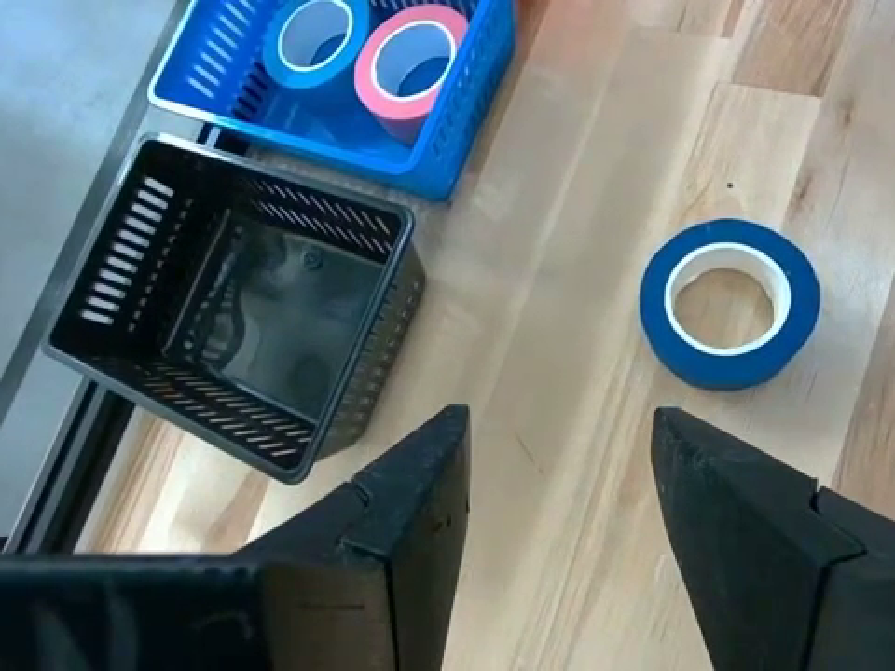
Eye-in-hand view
How far to the left or right of where the gripper is pointing is the blue basket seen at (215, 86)? Give it in centimetres.
Answer: 15.8 to the left
How far to the left or right of where the gripper is pointing is the pink tape roll seen at (418, 36)? Give it in centimetres.
Answer: 5.4 to the left
How far to the left or right of where the gripper is pointing is the blue tape roll seen at (729, 243)? Give it in centimetres.
Answer: 7.2 to the right
Where does the blue tape roll seen at (729, 243) lie vertically with respect to the gripper's line of approach, according to the wrist camera? Give it in centimetres.
Answer: 1.3 up
